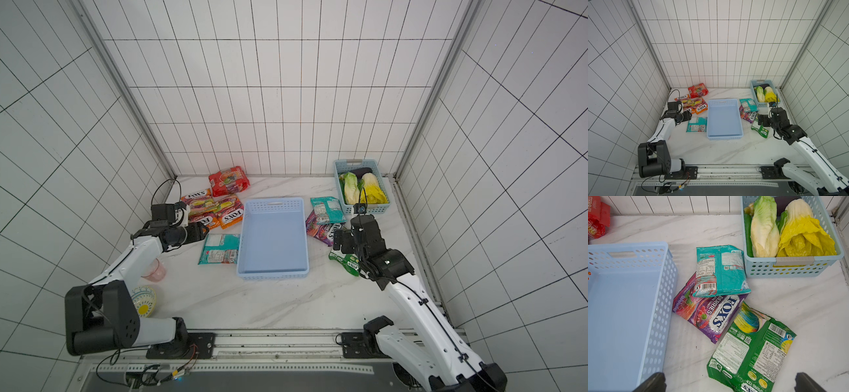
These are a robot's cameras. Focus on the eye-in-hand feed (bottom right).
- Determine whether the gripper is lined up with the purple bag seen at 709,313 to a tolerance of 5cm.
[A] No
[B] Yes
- A
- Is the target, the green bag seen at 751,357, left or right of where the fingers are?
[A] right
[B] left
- A
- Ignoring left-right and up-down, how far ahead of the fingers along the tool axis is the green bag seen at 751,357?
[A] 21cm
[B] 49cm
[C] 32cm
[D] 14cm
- D
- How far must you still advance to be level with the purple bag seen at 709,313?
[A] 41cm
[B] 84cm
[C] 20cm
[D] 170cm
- C
